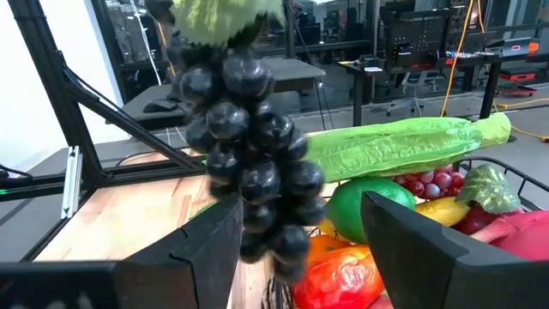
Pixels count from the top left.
<question>Which is the more distant of the long green vegetable located at (x=395, y=147) and the red-orange fruit located at (x=339, y=279)?</question>
<answer>The long green vegetable.</answer>
<question>Tell me how far into the scene the spot at (x=450, y=79) sits, measured from the camera. [m]</question>
<answer>2.25 meters.</answer>
<question>Is the distance from the camera to the spot at (x=358, y=227) greater than the distance to the spot at (x=369, y=102)?</question>
<answer>No.</answer>
<question>How far does the camera sit from the spot at (x=126, y=93), in m?</question>
<answer>3.29 meters.</answer>
<question>From the camera's point of view, is the spot at (x=533, y=92) or the spot at (x=192, y=195) farther away?</question>
<answer>The spot at (x=533, y=92).</answer>
<question>Looking at this photo, what's the depth of the spot at (x=73, y=39), in m?</question>
<answer>2.75 meters.</answer>
<question>Could you tell me how far apart the spot at (x=450, y=79) and the long green vegetable located at (x=395, y=147) really are, in m?</question>
<answer>2.45 meters.</answer>
<question>Calculate the distance from the spot at (x=192, y=195) to the red-orange fruit located at (x=339, y=279). [m]</question>
<answer>0.41 meters.</answer>
